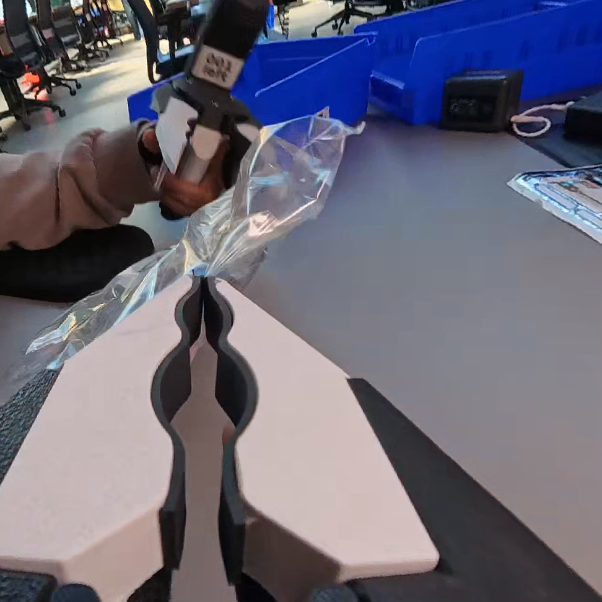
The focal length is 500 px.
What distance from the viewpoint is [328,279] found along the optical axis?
0.417 metres

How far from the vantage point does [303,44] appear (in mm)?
772

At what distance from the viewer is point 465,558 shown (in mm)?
68

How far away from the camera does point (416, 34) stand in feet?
2.719

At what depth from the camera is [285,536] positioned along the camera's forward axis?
66mm

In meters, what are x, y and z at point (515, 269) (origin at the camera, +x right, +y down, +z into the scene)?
(0.150, -0.021, 0.403)

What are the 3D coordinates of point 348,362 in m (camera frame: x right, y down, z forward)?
(0.026, 0.040, 0.331)

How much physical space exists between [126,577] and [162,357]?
0.138 feet

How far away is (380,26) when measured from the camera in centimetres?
80.4

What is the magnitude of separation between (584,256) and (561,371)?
134mm

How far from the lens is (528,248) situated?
1.395 feet

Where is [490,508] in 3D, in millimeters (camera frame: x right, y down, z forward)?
(26, 30, 76)

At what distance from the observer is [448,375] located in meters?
0.317

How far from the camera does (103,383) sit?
0.087 m

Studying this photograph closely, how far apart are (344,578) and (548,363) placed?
0.946 ft
